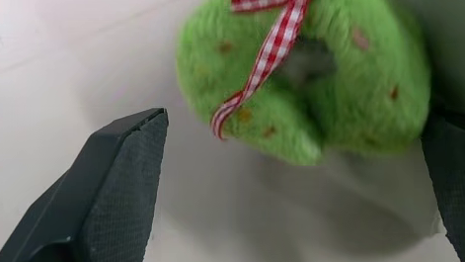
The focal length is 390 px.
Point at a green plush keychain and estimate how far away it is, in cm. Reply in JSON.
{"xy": [364, 105], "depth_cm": 8.6}
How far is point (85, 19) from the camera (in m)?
0.27
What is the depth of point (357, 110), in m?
0.09
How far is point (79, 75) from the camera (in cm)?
22.5
